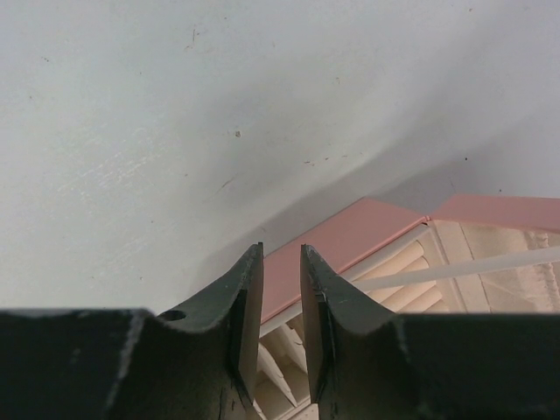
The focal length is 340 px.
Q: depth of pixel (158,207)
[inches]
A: 9.5
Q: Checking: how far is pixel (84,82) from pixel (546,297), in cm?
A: 30.2
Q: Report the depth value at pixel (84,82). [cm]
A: 21.5
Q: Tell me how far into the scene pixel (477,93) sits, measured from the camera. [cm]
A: 29.1
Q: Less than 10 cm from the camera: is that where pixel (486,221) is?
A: no
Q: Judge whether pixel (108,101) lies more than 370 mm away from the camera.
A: no
